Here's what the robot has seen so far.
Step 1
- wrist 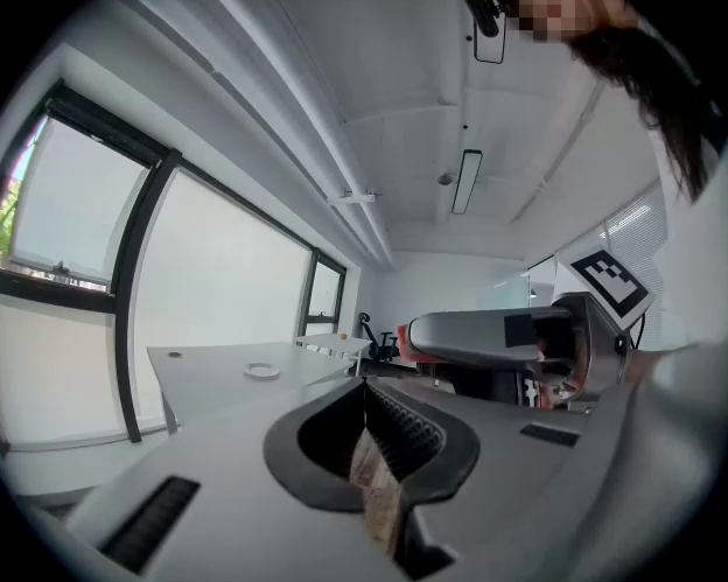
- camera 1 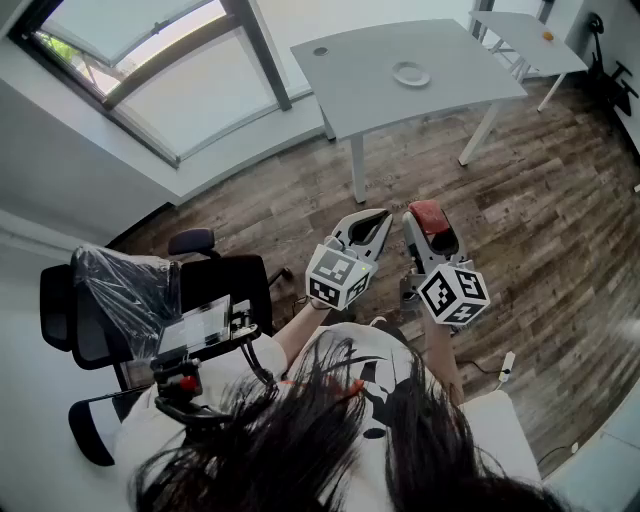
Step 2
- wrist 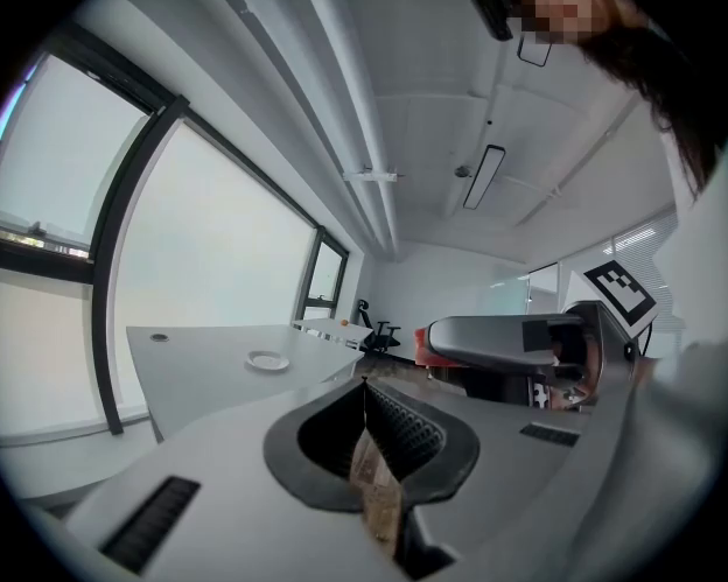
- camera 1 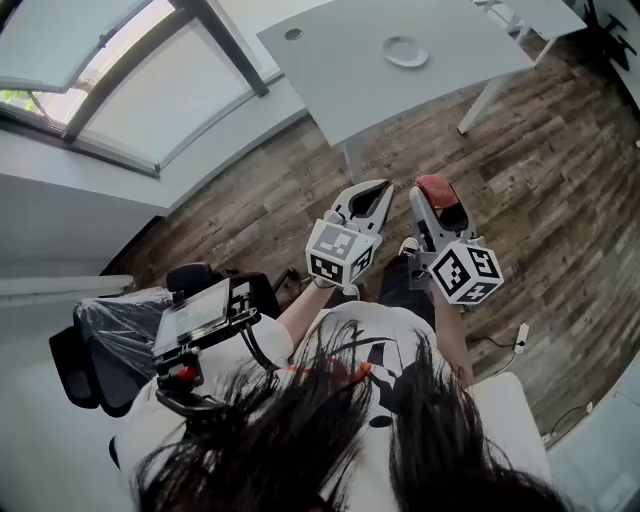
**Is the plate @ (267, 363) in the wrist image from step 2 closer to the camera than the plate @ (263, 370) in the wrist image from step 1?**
Yes

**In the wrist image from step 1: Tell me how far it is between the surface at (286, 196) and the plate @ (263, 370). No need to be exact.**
About 1.2 m

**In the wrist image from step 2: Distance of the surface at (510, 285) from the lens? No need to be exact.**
About 3.0 m

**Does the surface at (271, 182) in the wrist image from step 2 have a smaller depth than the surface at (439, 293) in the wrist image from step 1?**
Yes

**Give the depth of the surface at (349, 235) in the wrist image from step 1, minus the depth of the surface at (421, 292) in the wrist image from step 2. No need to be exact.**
-1.2 m

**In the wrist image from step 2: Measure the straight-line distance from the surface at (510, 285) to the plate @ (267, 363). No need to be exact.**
About 4.1 m

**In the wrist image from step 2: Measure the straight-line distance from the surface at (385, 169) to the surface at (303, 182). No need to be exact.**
About 0.6 m

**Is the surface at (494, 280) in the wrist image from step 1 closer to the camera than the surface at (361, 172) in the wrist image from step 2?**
No

